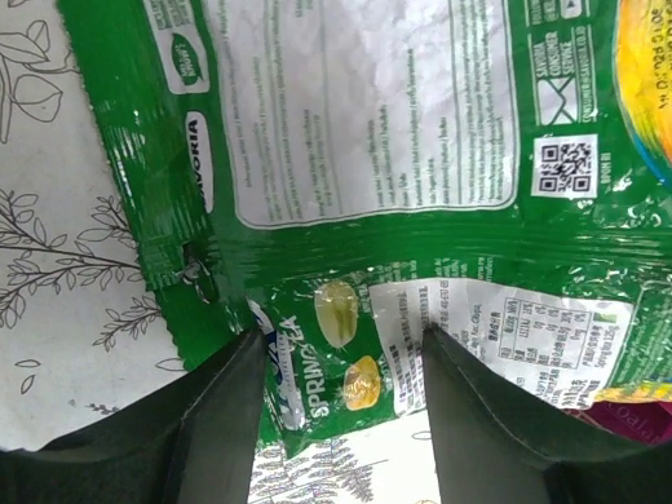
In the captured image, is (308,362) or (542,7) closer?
(542,7)

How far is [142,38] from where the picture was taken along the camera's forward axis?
0.116m

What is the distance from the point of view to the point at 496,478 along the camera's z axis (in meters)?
0.073

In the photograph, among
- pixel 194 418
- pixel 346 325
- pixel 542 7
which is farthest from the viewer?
pixel 346 325

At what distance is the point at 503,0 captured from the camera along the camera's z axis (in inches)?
4.47

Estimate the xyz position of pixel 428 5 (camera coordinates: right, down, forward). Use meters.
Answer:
(0.019, -0.049, 0.111)

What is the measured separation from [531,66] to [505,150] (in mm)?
18

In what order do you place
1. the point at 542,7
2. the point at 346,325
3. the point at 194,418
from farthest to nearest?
1. the point at 346,325
2. the point at 542,7
3. the point at 194,418

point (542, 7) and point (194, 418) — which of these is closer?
point (194, 418)

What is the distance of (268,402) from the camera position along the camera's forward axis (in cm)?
14.9

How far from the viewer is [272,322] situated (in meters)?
0.134

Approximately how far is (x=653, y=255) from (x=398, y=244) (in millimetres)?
59

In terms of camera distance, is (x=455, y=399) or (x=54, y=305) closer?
(x=455, y=399)

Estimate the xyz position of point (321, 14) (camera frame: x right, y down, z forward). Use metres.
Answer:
(-0.003, -0.046, 0.110)

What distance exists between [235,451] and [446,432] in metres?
0.042

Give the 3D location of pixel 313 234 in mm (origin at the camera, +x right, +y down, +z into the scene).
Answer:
(-5, -4, 127)

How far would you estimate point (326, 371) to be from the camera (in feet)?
0.460

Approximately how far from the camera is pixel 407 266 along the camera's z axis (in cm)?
13.2

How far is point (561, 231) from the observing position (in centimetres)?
12.7

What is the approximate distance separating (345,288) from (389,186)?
27mm

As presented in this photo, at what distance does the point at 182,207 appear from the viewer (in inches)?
5.04

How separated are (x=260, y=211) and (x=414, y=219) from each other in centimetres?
3.5
